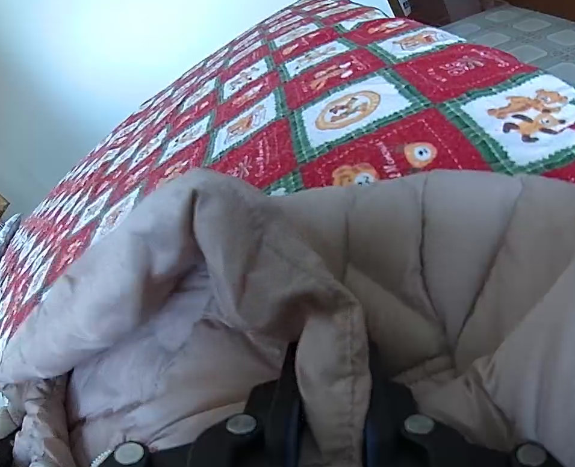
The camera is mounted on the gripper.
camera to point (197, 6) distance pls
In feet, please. Around 5.2 ft.
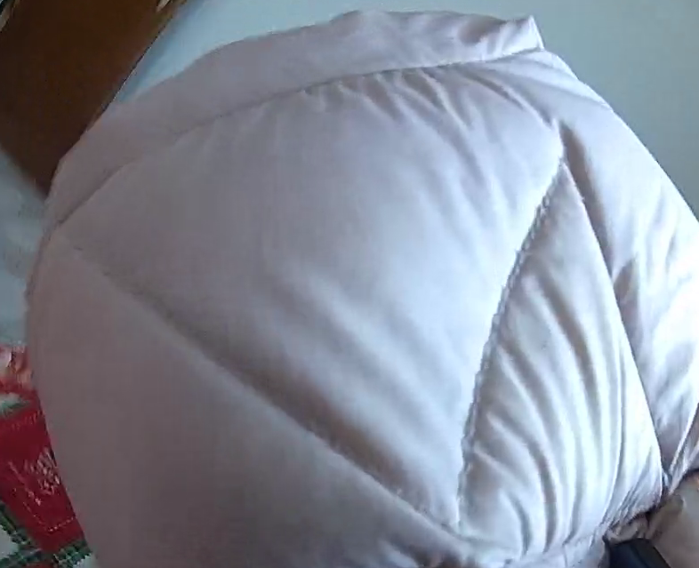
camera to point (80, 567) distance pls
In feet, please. Around 0.8 ft.
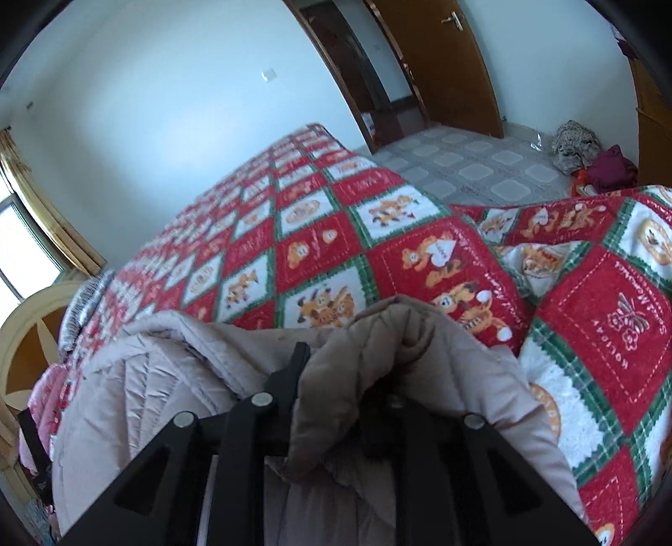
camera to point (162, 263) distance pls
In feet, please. Around 1.9 ft.
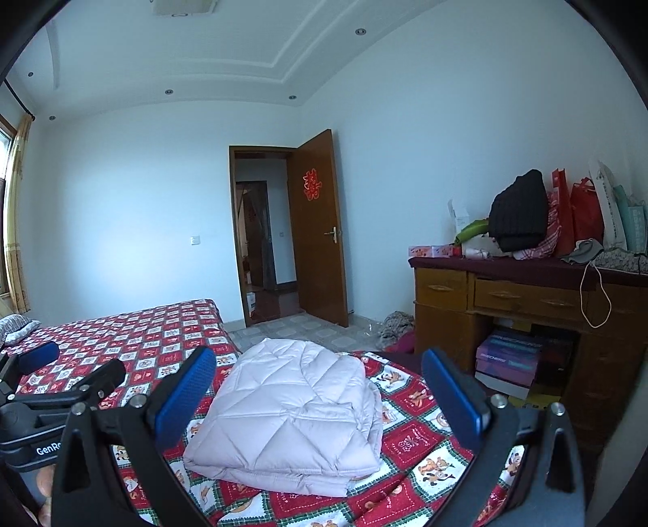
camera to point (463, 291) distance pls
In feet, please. Around 2.8 ft.
